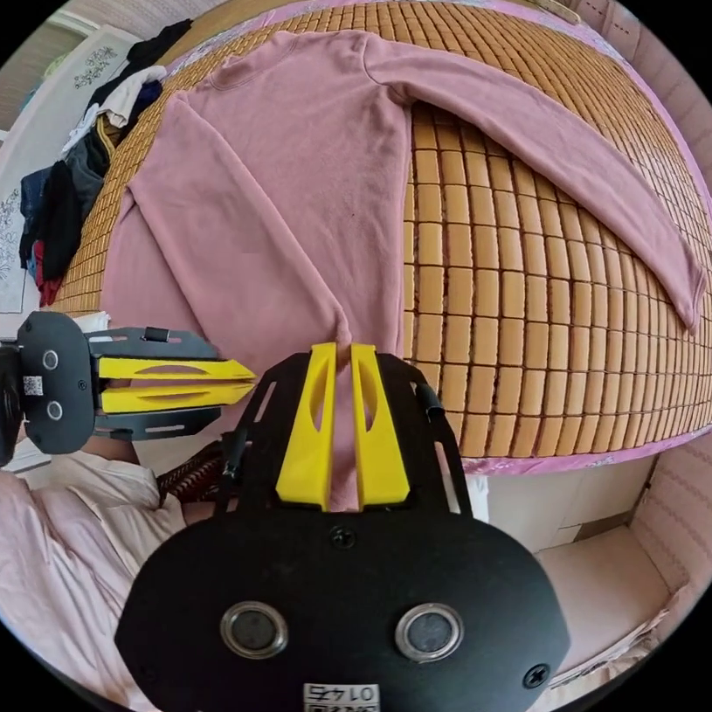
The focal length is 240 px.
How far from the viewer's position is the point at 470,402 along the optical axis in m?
0.183

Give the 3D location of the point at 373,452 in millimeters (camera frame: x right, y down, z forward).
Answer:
(5, 29, 70)

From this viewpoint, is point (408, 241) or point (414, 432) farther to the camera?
point (408, 241)

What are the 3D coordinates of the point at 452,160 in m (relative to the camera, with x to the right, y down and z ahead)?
(0.090, -0.174, 0.167)

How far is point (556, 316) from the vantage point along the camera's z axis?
0.163m

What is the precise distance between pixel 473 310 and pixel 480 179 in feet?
0.393

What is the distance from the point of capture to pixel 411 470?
65mm

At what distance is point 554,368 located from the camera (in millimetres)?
166

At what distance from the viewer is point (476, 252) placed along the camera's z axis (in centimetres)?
17.3

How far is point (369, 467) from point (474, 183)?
23.0cm

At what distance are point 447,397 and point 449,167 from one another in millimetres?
199

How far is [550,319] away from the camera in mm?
164

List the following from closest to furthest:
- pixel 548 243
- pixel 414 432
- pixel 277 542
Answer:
pixel 277 542 → pixel 414 432 → pixel 548 243

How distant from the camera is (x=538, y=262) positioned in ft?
0.533

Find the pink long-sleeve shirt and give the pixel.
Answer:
[274, 179]

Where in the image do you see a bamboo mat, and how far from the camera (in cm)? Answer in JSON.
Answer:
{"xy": [535, 312], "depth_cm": 16.7}

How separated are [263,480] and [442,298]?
0.567 feet

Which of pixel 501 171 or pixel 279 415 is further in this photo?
pixel 501 171

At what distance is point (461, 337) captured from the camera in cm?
18.1
